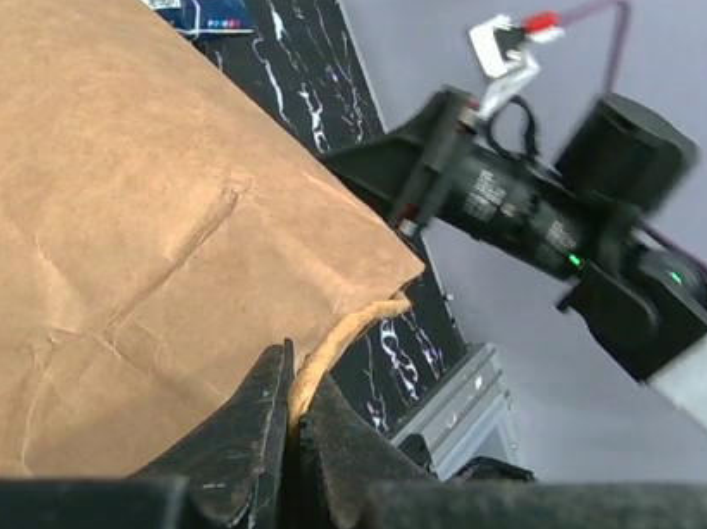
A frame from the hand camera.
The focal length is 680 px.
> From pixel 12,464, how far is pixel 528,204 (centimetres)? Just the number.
35.5
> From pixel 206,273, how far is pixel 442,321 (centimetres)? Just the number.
63.3
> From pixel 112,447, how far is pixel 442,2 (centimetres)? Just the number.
65.9
